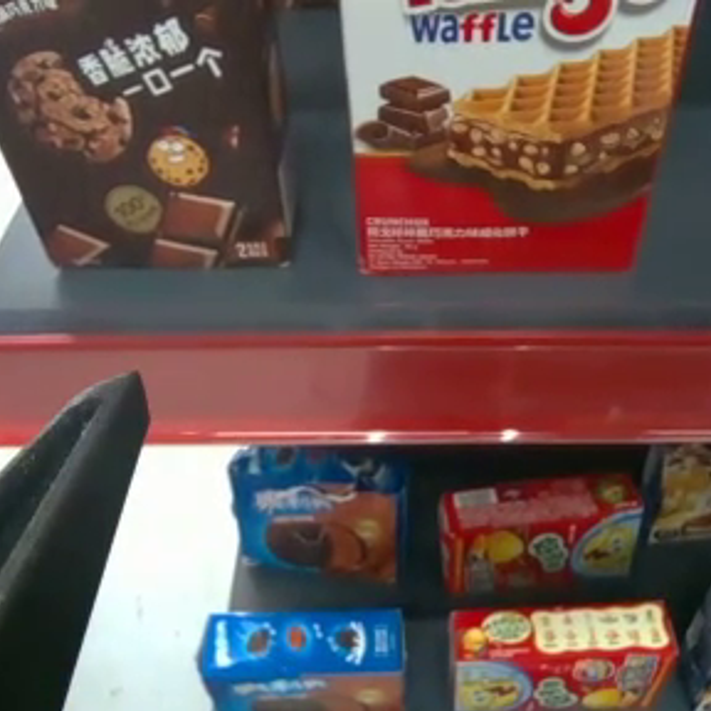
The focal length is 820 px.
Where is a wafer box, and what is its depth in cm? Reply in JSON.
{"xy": [512, 90], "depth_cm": 22.2}
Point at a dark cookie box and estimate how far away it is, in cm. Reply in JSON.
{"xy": [129, 90], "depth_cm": 23.1}
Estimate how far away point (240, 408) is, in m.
0.277
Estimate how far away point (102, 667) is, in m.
1.080
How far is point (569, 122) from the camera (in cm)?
23.0
